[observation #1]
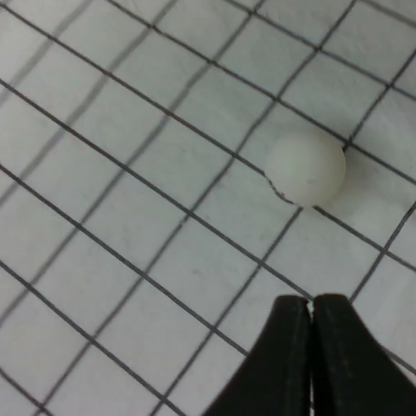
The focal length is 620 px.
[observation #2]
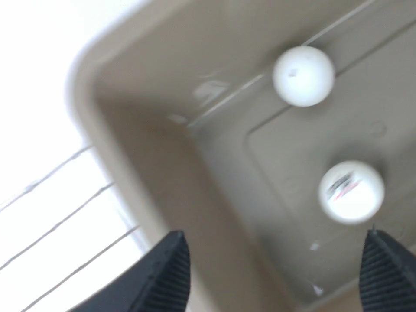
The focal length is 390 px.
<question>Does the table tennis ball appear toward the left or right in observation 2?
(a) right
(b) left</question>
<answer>a</answer>
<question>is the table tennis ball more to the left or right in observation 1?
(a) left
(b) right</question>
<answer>b</answer>
